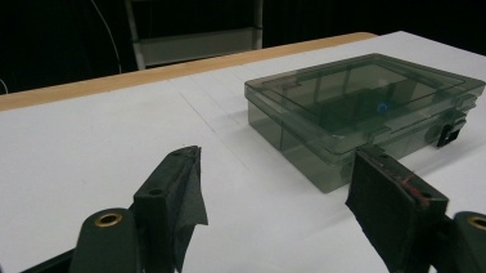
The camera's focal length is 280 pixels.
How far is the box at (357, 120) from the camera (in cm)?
27.1
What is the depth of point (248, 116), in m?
0.30
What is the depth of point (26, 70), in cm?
141.1
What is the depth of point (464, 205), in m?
0.22
